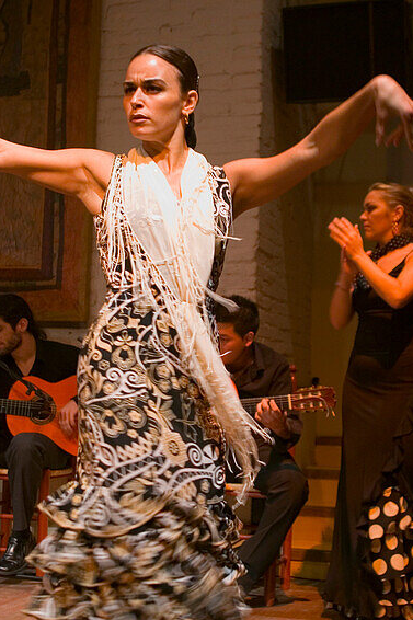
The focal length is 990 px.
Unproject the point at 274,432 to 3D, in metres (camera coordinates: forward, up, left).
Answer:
(4.22, -0.52, -0.29)

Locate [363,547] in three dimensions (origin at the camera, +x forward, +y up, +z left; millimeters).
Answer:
(3701, -884, -584)

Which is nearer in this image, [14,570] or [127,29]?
[14,570]

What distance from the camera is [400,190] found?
157 inches

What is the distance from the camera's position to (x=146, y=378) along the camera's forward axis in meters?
2.18

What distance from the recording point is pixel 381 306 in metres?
3.86

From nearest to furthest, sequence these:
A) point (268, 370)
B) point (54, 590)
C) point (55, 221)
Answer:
point (54, 590) < point (268, 370) < point (55, 221)

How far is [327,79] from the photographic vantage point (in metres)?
5.39

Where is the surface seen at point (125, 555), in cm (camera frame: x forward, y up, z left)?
(204, -50, 17)

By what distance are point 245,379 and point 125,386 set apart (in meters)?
2.20

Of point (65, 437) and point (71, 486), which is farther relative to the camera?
point (65, 437)

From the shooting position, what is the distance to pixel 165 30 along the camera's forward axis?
18.2 ft

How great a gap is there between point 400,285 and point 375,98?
160 cm

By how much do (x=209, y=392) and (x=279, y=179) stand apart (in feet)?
1.88

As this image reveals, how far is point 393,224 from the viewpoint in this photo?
13.0 ft

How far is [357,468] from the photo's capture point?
149 inches

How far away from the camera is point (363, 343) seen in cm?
392

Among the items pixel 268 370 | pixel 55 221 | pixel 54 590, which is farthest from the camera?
pixel 55 221

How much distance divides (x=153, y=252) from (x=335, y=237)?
1608mm

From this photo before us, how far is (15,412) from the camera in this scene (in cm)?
482

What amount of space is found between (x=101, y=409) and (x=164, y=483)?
0.71 feet

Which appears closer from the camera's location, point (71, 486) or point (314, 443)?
point (71, 486)

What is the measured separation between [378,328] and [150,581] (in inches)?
80.8
